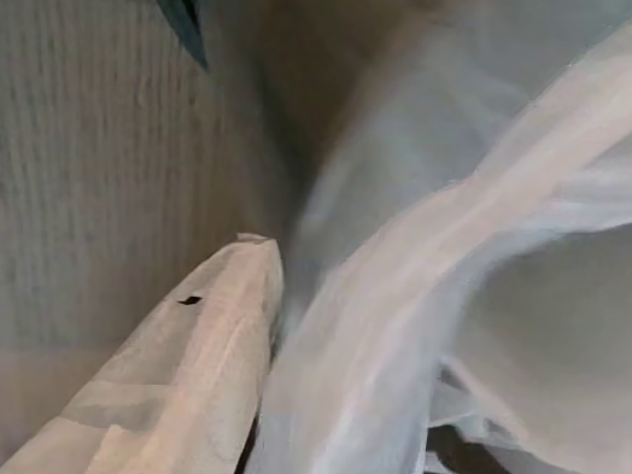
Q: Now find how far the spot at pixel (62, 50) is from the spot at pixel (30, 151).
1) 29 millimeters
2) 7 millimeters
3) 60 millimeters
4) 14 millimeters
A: 3
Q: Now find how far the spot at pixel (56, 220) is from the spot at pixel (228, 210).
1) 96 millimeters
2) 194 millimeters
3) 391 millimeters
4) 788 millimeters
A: 1
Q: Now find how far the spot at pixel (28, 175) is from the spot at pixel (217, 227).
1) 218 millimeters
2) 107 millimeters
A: 2
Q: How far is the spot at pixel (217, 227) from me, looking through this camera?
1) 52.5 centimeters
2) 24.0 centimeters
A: 1
